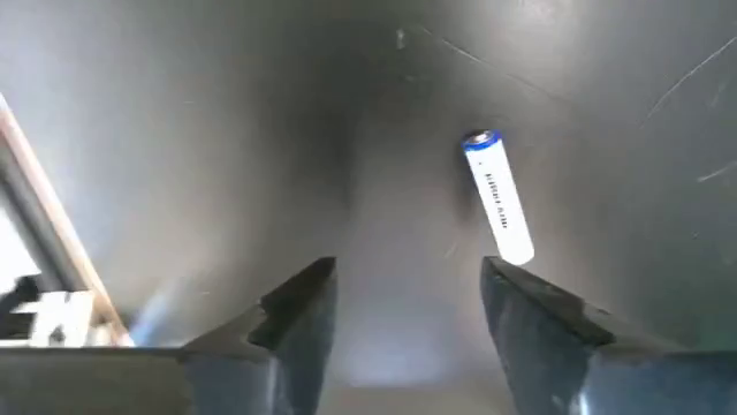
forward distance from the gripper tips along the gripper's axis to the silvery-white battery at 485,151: 0.4in
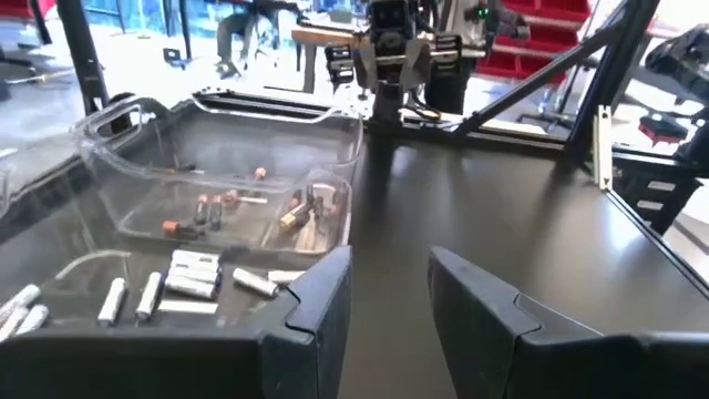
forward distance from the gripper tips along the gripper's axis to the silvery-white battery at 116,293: 5.9in
